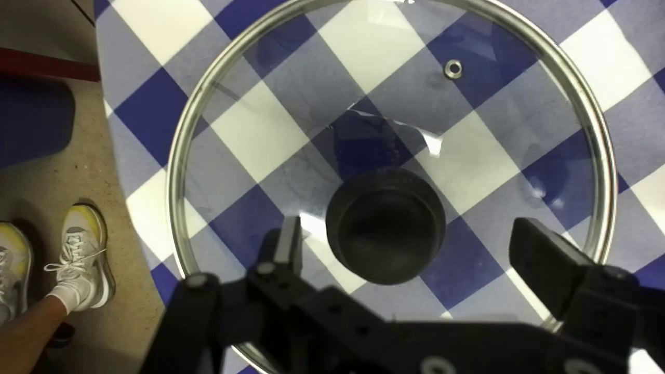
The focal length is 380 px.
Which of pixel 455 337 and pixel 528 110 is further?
pixel 528 110

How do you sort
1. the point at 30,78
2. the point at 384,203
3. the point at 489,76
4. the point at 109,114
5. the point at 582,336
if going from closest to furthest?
the point at 582,336 < the point at 384,203 < the point at 489,76 < the point at 109,114 < the point at 30,78

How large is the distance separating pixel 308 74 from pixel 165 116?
89 millimetres

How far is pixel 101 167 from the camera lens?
3.214 feet

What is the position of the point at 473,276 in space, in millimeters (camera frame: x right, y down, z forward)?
(83, 52, 226)

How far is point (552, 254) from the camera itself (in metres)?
0.131

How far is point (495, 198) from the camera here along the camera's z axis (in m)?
0.216

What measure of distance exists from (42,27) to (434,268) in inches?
43.83

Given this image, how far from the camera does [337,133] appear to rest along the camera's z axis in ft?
0.717

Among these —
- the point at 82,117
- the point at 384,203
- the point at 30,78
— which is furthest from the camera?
the point at 82,117

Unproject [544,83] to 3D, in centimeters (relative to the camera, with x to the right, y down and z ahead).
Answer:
(11.2, -5.6, 20.3)

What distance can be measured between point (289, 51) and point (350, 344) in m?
0.173

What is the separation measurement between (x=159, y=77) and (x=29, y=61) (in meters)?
0.721

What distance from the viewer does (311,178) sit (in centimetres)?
22.5

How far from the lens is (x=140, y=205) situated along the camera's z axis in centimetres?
23.7

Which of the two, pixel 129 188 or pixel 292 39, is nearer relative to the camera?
pixel 292 39

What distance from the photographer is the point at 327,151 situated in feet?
0.726

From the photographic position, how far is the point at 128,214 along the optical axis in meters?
1.000

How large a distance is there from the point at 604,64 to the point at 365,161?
0.439 ft

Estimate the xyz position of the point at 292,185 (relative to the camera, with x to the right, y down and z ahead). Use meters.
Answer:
(-0.025, -0.001, 0.227)

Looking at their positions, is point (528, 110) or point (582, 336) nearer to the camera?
point (582, 336)

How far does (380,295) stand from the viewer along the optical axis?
234mm

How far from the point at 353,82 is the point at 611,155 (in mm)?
143
